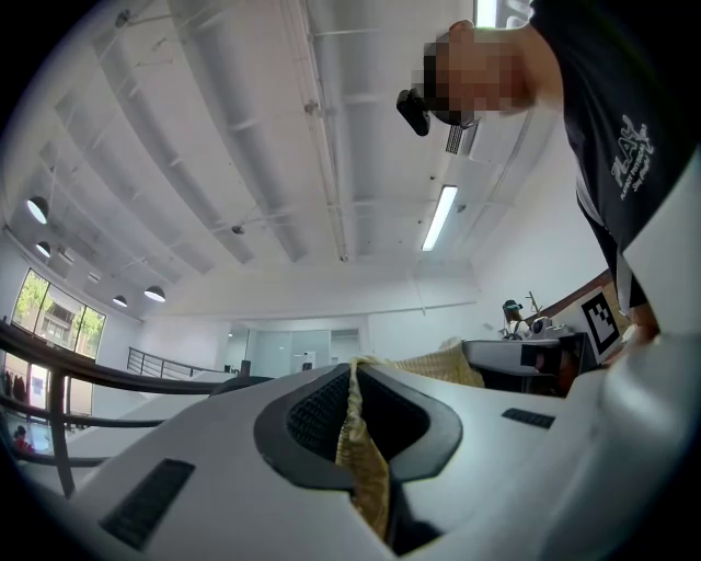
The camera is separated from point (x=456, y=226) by 270.7 cm.
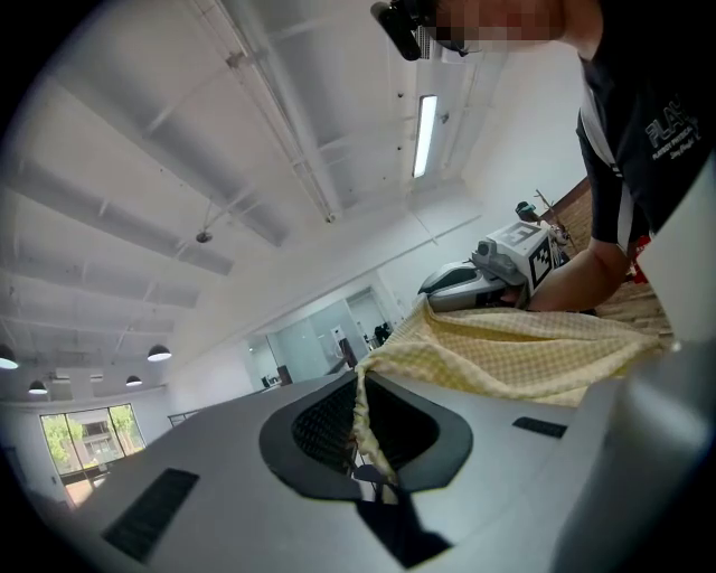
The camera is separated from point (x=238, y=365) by 318.1 cm.
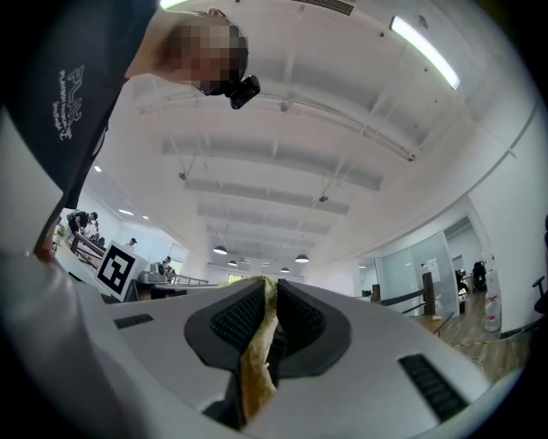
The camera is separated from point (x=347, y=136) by 199.0 cm.
